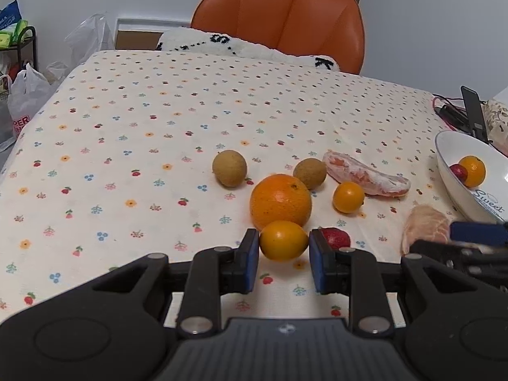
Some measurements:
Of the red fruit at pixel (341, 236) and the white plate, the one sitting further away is the white plate.
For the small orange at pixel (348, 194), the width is 0.024 m.
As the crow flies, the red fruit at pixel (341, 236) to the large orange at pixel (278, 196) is 0.049 m.
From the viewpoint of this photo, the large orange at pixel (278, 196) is 0.189 m away.
